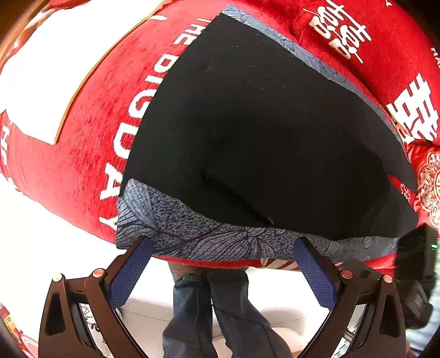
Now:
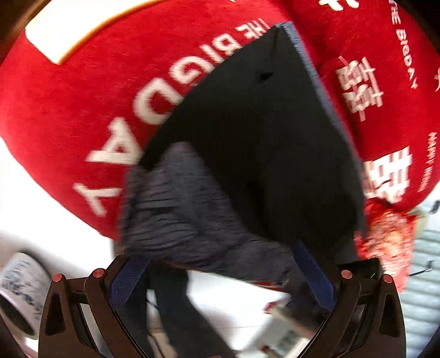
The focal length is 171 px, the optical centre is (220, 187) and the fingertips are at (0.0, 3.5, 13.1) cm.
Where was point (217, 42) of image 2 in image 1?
[158, 67]
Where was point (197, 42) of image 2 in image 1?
[140, 77]
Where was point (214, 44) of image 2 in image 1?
[156, 70]
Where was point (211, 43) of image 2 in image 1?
[153, 71]
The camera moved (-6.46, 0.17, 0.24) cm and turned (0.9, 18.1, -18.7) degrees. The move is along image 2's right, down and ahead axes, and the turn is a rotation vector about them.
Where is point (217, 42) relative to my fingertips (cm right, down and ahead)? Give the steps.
In image 1: (158, 67)
Lens distortion: too large to triangulate
Estimated depth ~ 12.0 cm
Right of the camera ~ -0.3 cm
Down from the camera ~ -13.9 cm
Offset = (right, down, depth) - fingertips = (-0.3, -13.9, 12.0) - (0.0, 3.5, 13.1) = (-0.3, -17.4, -1.1) cm
Between the fingers? no
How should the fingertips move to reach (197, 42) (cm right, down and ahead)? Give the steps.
In image 1: (140, 77)
Lens distortion: too large to triangulate
Estimated depth ~ 11.2 cm
Right of the camera ~ -2.1 cm
Down from the camera ~ -13.1 cm
Offset = (right, down, depth) - fingertips = (-2.1, -13.1, 11.2) - (0.0, 3.5, 13.1) = (-2.1, -16.6, -1.9) cm
Between the fingers? no
